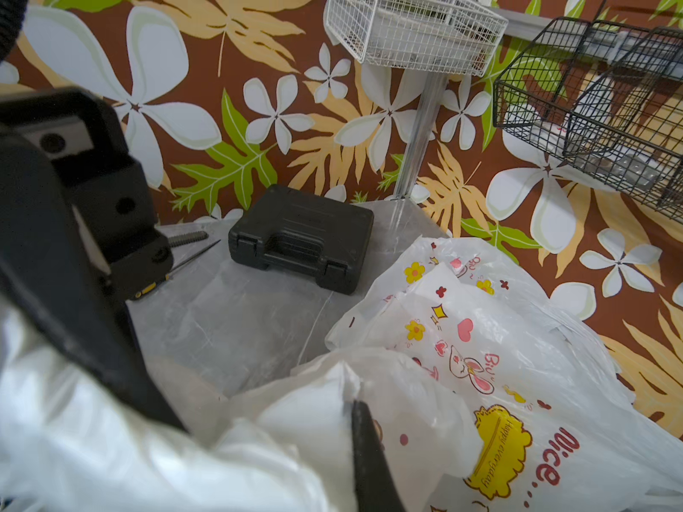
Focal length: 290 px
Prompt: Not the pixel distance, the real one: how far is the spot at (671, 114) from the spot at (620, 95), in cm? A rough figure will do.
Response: 6cm

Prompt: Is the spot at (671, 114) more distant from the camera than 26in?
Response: no

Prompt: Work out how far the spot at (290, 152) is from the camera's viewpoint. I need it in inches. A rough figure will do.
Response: 25in

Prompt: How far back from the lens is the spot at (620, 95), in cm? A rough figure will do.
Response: 39cm

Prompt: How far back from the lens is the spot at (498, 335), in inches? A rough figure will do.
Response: 14in

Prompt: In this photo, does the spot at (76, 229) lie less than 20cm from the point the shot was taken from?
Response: yes

